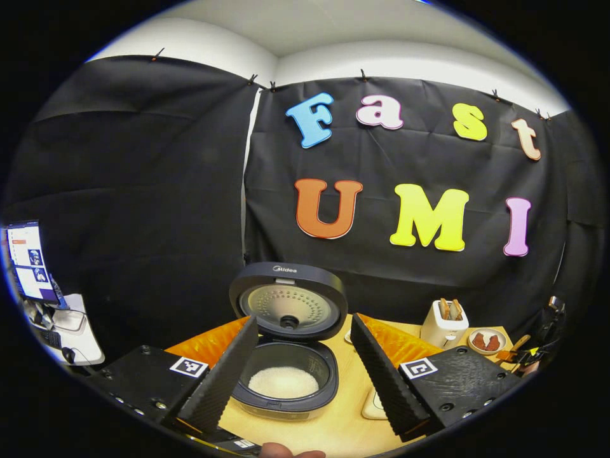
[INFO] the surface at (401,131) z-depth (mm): 716
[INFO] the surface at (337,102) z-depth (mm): 810
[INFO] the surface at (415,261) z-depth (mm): 736
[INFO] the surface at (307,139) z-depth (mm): 889
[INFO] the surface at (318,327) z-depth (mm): 364
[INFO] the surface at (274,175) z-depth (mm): 956
